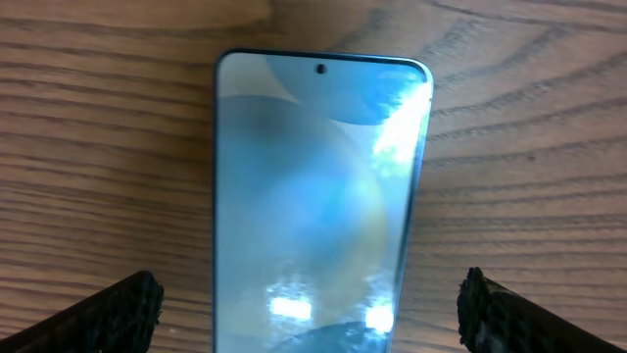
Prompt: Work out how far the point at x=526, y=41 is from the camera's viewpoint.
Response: Approximately 11.1 cm.

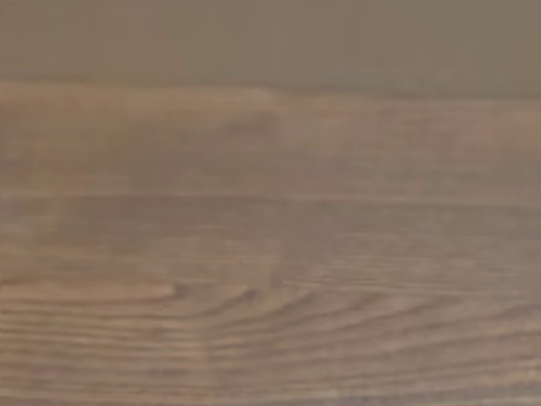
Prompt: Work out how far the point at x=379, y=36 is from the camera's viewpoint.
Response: Approximately 59.9 cm.

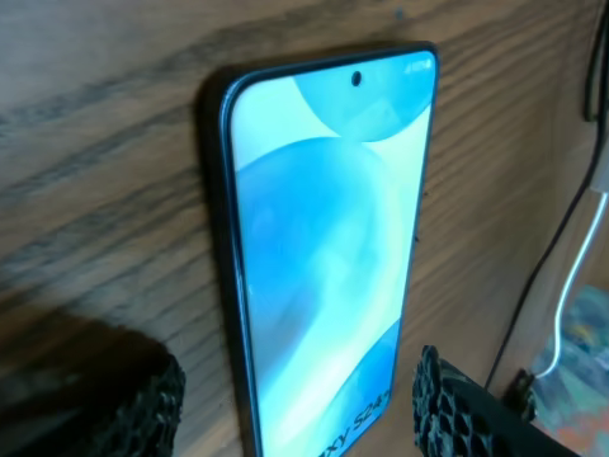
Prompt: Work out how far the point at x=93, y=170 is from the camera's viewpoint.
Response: Approximately 6.9 cm.

